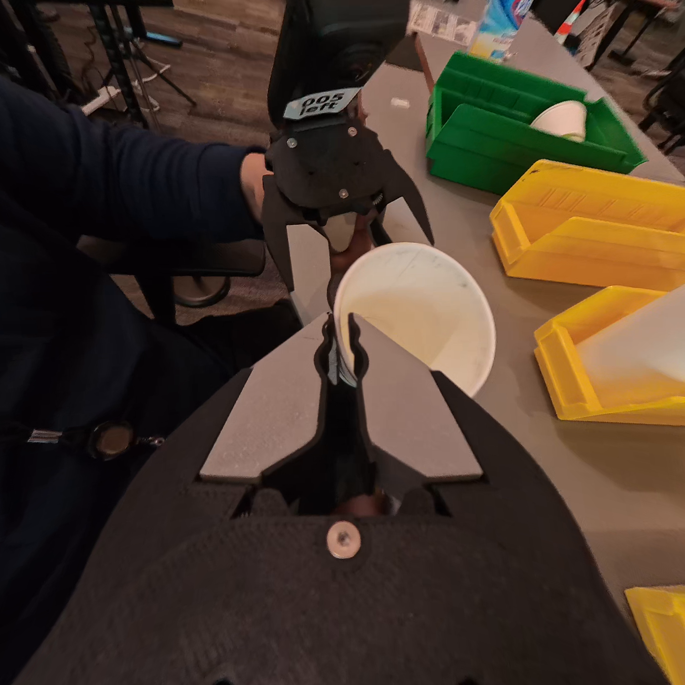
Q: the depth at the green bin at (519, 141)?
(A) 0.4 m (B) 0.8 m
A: (A)
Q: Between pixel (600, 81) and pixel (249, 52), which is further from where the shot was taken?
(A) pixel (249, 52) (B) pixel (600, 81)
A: (B)
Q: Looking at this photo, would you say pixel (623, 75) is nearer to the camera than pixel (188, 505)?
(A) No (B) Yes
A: (A)
